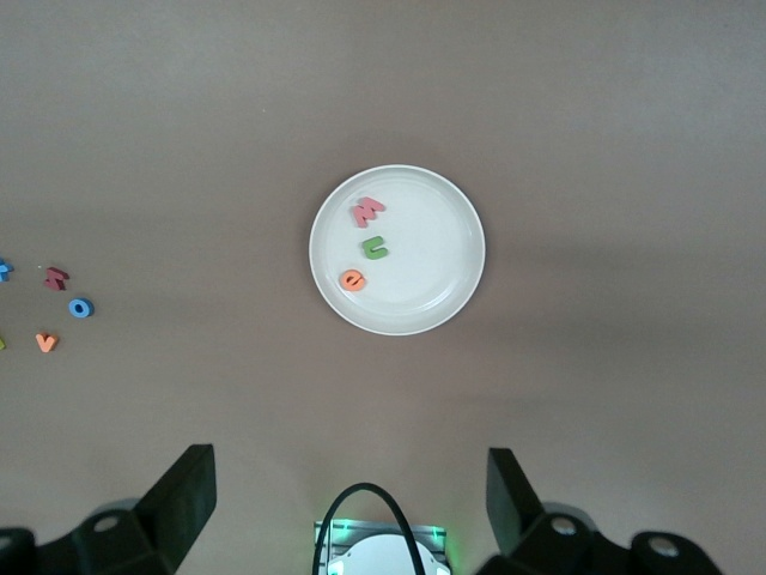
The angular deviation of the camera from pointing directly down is 19 degrees.
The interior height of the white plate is 1.9 centimetres.
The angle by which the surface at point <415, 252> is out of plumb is 88 degrees.
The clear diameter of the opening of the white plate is 18.7 centimetres.
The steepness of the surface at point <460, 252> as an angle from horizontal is 23 degrees.
